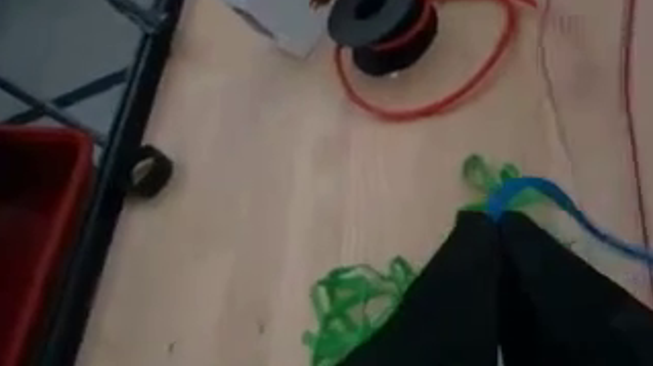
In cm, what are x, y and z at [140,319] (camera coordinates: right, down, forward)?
(-11.9, 8.9, 47.2)

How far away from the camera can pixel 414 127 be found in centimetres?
40.2

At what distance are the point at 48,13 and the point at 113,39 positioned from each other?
0.593 m

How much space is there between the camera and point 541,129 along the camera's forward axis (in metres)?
0.346

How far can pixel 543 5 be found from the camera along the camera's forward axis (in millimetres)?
384

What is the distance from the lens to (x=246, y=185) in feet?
1.549

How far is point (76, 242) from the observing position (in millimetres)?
533

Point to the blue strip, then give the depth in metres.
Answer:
(506, 187), 0.339 metres

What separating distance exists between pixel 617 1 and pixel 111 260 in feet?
1.294

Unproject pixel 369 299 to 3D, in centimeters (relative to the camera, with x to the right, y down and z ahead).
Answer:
(2.4, 6.2, 36.2)

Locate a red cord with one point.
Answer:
[484,80]

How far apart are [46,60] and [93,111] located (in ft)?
1.749

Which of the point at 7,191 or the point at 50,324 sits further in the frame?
the point at 7,191

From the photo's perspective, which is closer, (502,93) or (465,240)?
(465,240)

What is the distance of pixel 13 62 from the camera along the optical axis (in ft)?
8.958

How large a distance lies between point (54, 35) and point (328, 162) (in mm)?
2487

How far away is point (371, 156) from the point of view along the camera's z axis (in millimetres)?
413

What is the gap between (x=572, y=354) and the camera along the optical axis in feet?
0.217

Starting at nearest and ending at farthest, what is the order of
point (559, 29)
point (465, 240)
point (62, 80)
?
point (465, 240)
point (559, 29)
point (62, 80)
